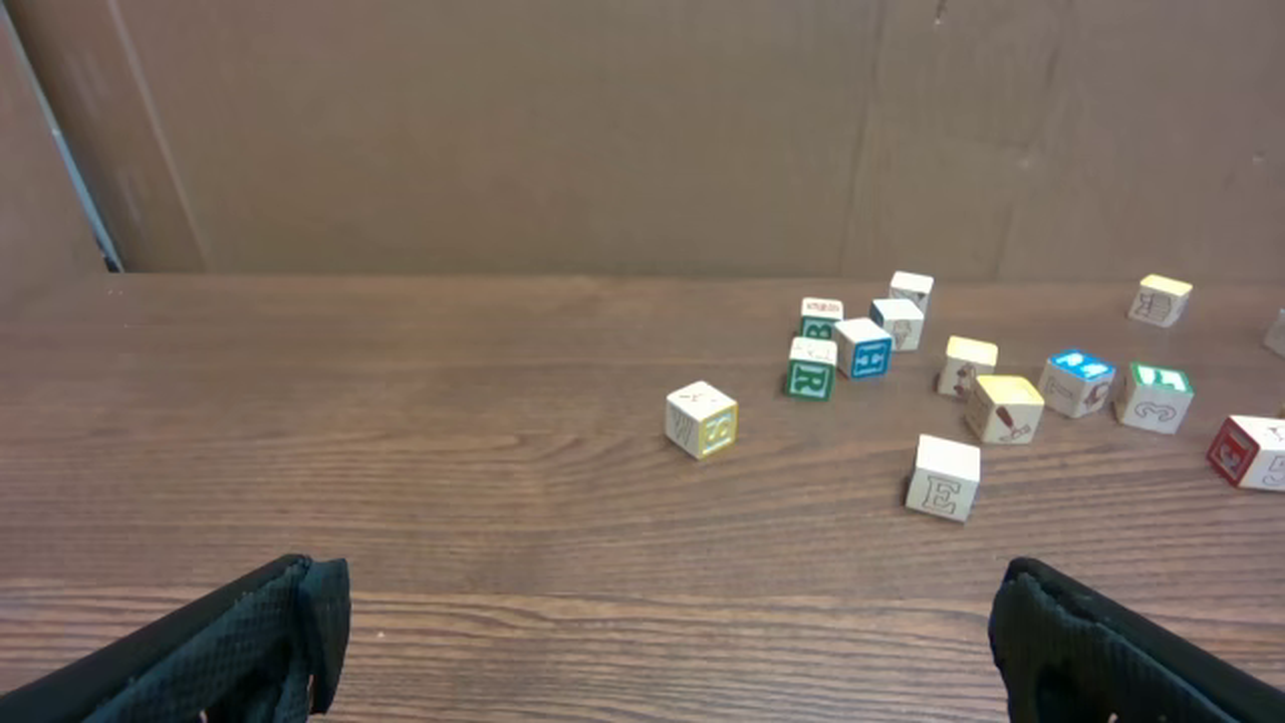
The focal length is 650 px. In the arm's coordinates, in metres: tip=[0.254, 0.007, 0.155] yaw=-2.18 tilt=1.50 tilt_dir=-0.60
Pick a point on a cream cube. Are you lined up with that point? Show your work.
Cream cube: at (970, 354)
Where the gripper would land if lowered straight down: below the image
Error right in the image ~ 0.216 m
Error up in the image ~ 0.312 m
Image right, in the arm's axes = (cos(yaw), sin(yaw)) = (cos(-2.18), sin(-2.18)) = (-0.572, -0.820)
Image up, in the arm's axes = (-sin(yaw), cos(yaw)) = (0.820, -0.572)
Move = error right * image right + error up * image up = 0.216 * (-0.572, -0.820) + 0.312 * (0.820, -0.572) = (0.132, -0.356) m
Target = tip + move = (0.254, 0.007) + (0.132, -0.356) = (0.386, -0.349) m
Length of the move = sqrt(0.132**2 + (-0.356)**2) = 0.380 m
Lined up (within 0.02 m)? 0.380 >= 0.02, so no
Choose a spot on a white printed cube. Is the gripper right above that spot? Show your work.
White printed cube: at (948, 460)
Where the gripper would land if lowered straight down: below the image
Error right in the image ~ 0.159 m
Error up in the image ~ 0.201 m
Image right, in the arm's axes = (cos(yaw), sin(yaw)) = (cos(-2.18), sin(-2.18)) = (-0.572, -0.820)
Image up, in the arm's axes = (-sin(yaw), cos(yaw)) = (0.820, -0.572)
Move = error right * image right + error up * image up = 0.159 * (-0.572, -0.820) + 0.201 * (0.820, -0.572) = (0.074, -0.245) m
Target = tip + move = (0.254, 0.007) + (0.074, -0.245) = (0.328, -0.238) m
Length of the move = sqrt(0.074**2 + (-0.245)**2) = 0.256 m
Lined up (within 0.02 m)? 0.256 >= 0.02, so no
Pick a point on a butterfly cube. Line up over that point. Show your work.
Butterfly cube: at (1077, 374)
Where the gripper would land if lowered straight down: below the image
Error right in the image ~ 0.275 m
Error up in the image ~ 0.289 m
Image right, in the arm's axes = (cos(yaw), sin(yaw)) = (cos(-2.18), sin(-2.18)) = (-0.572, -0.820)
Image up, in the arm's axes = (-sin(yaw), cos(yaw)) = (0.820, -0.572)
Move = error right * image right + error up * image up = 0.275 * (-0.572, -0.820) + 0.289 * (0.820, -0.572) = (0.080, -0.391) m
Target = tip + move = (0.254, 0.007) + (0.080, -0.391) = (0.334, -0.384) m
Length of the move = sqrt(0.080**2 + (-0.391)**2) = 0.399 m
Lined up before moving (within 0.02 m)? 0.399 >= 0.02, so no
